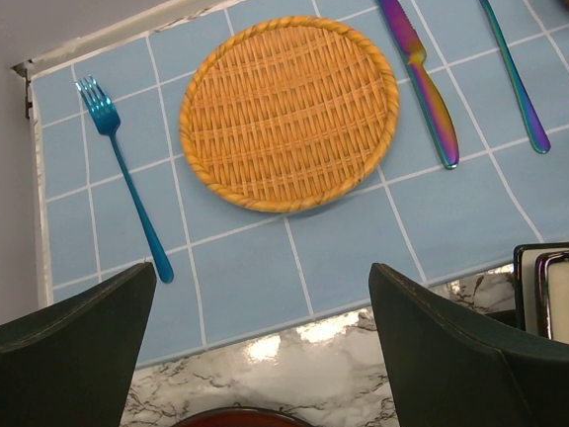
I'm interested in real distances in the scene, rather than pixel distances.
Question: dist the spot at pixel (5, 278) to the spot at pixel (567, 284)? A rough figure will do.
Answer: 0.42 metres

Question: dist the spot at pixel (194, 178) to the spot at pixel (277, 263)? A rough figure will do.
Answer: 0.11 metres

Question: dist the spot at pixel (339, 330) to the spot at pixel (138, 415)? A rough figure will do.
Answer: 0.16 metres

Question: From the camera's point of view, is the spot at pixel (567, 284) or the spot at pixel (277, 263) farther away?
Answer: The spot at pixel (277, 263)

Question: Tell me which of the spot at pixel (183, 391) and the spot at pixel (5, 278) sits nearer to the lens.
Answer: The spot at pixel (183, 391)

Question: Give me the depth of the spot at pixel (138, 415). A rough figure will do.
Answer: 0.28 metres

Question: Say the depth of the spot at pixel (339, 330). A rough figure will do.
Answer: 0.28 metres

